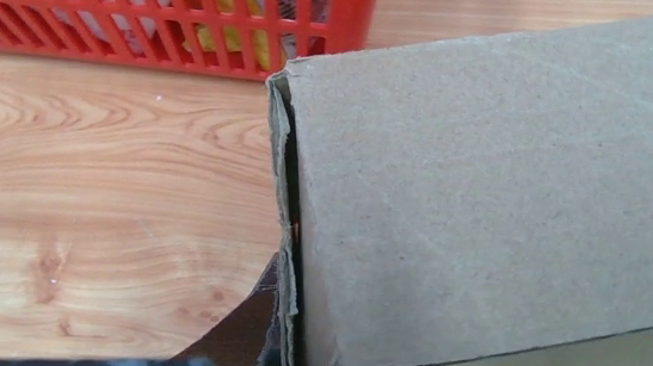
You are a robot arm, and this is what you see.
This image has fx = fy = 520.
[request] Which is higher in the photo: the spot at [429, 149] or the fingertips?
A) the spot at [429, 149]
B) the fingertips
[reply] A
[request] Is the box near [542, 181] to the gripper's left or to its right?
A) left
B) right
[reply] B
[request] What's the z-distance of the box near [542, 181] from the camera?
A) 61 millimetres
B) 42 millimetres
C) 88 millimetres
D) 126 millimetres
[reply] C
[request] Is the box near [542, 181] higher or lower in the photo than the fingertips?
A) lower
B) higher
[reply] B
